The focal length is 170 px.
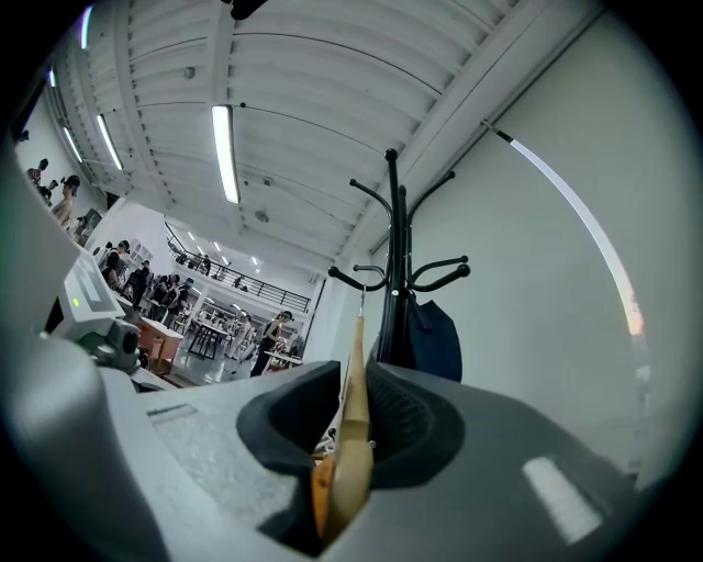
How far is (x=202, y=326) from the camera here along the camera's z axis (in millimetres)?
3220

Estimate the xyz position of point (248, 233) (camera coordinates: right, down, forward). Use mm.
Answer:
(-1955, -870, 2785)

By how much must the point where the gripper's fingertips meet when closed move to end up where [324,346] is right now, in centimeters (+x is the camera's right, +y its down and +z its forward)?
(-33.1, 76.9, 182.5)

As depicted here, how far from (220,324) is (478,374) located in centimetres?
484.8

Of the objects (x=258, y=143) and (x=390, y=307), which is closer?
(x=390, y=307)

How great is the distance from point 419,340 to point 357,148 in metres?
1.797

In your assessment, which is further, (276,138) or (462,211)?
(276,138)

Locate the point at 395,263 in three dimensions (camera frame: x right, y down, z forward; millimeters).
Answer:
(88, -31, 326)

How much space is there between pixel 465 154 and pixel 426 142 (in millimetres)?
319

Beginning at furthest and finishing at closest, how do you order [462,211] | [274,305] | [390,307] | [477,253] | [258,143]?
[274,305], [258,143], [462,211], [477,253], [390,307]

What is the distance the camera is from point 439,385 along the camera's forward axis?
0.064 m

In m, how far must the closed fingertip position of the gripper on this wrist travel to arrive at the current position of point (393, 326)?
0.174

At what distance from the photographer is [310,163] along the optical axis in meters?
1.582

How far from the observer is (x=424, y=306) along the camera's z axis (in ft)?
0.900

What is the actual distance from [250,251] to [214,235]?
848 millimetres

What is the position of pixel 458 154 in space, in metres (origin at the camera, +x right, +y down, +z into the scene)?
(0.784, -0.924, 0.928)

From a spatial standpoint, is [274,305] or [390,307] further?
[274,305]

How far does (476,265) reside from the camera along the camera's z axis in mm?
639

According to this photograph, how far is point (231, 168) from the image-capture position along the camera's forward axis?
1.323 meters

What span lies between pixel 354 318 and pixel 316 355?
0.911 metres

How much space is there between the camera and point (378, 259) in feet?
6.317

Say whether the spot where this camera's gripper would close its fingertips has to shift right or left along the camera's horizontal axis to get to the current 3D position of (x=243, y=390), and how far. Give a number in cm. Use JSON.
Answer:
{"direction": "left", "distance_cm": 3.6}

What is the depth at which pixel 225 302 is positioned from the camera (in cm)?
359.7

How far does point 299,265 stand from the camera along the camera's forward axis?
2950mm

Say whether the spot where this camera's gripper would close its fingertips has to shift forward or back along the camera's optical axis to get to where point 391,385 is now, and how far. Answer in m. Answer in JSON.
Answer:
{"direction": "back", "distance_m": 0.031}

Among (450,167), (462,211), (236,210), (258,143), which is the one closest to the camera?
(462,211)

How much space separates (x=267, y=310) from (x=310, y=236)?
2097mm
